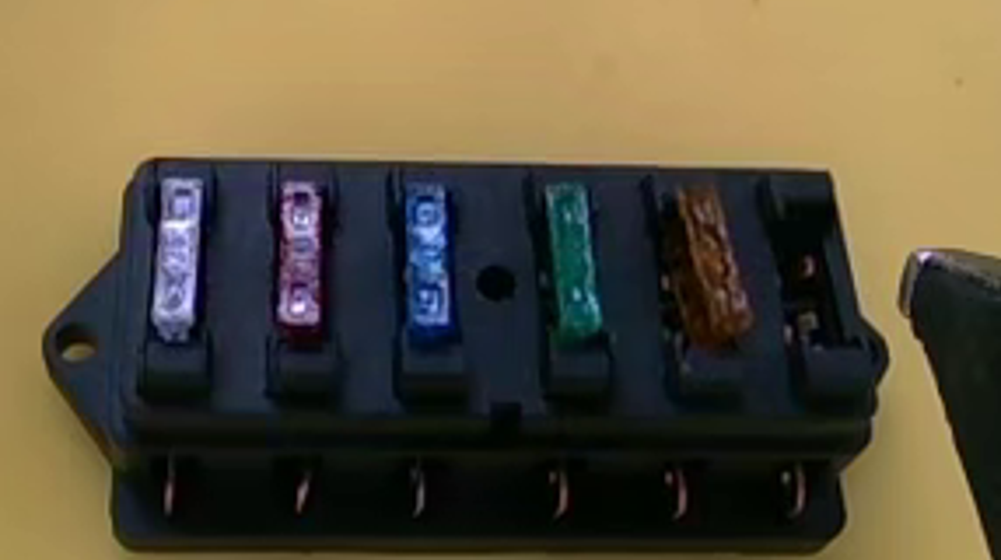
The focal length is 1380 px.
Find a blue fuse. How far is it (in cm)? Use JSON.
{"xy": [428, 197], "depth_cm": 17.5}
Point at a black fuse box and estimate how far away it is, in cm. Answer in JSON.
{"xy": [638, 383], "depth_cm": 16.6}
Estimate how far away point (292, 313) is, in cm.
16.4
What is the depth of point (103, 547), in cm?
18.4
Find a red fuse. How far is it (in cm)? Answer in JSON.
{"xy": [302, 208], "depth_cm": 17.3}
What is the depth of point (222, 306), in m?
0.171
